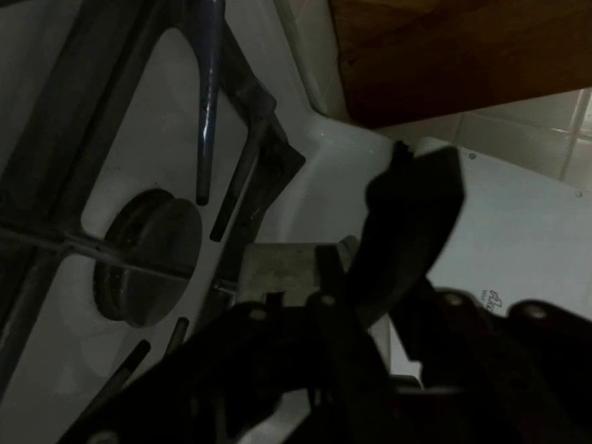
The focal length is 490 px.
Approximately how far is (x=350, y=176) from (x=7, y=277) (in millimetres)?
369

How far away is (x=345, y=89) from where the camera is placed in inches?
18.16

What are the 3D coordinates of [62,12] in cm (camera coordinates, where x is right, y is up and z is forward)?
(-8.5, 7.7, 17.7)

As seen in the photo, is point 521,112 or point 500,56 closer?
point 500,56

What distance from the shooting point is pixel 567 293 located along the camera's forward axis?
46.3 cm

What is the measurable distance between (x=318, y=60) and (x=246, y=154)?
0.11m

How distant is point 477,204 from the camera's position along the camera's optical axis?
48.7 centimetres

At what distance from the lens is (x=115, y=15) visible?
0.617 ft

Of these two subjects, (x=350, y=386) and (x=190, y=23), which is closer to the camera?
(x=350, y=386)

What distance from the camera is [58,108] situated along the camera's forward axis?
0.598ft

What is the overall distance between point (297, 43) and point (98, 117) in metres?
0.19

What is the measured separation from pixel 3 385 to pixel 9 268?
0.159 ft

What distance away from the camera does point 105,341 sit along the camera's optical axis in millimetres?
262

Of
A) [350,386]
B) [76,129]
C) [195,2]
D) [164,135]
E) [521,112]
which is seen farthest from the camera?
[521,112]

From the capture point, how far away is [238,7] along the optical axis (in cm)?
26.6

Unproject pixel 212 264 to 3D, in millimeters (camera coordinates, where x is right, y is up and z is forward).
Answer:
(-60, -30, 351)

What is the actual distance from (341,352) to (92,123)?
0.473 feet

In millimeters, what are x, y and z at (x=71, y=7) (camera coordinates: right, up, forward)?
(-83, 80, 179)

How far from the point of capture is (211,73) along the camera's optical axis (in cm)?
23.5

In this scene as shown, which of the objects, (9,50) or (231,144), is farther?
(231,144)

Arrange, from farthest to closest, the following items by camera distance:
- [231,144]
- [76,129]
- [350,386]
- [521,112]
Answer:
[521,112]
[231,144]
[76,129]
[350,386]

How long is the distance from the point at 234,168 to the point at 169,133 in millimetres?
80

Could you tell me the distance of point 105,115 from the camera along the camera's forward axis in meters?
0.20
